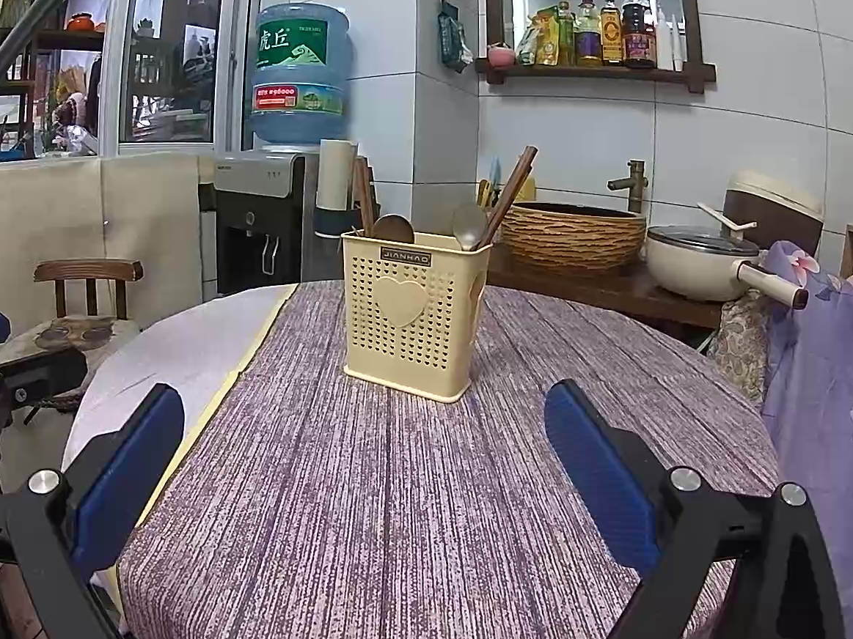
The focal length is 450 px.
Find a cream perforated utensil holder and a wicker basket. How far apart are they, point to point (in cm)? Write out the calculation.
Cream perforated utensil holder: at (413, 300), depth ≈ 42.8 cm
Wicker basket: at (576, 240), depth ≈ 90.6 cm
Offset across the image ≈ 42.3 cm
Depth offset = 90.6 − 42.8 = 47.8 cm
Total distance = √(offset across the image² + depth offset²) = √(42.3² + 47.8²) = 63.8 cm
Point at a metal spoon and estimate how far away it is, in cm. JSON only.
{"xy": [470, 220], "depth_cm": 43.5}
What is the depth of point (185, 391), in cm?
42.1
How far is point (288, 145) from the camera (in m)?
1.164
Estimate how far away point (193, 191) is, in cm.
120.6
